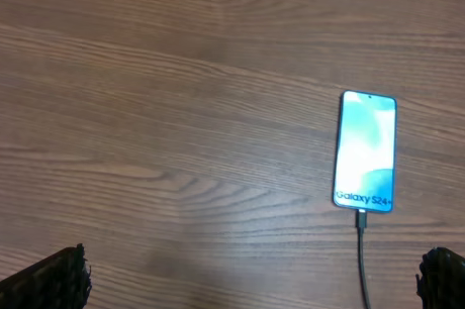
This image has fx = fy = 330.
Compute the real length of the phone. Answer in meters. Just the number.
0.157
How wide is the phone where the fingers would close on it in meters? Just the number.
0.076
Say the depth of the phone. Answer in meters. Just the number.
0.427
